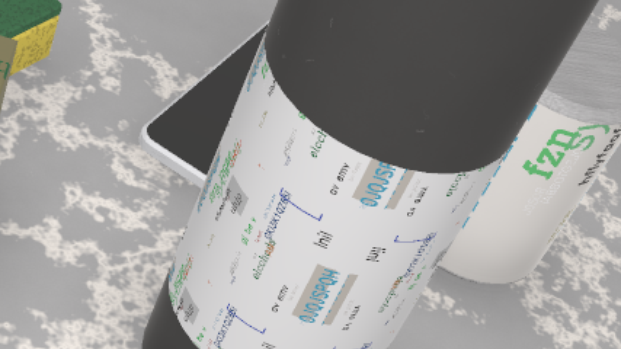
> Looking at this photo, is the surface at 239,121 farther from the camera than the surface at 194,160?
No
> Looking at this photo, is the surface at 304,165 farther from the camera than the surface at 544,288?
No
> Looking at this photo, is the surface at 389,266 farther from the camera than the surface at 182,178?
No
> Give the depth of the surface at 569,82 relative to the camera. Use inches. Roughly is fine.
22 inches from the camera.
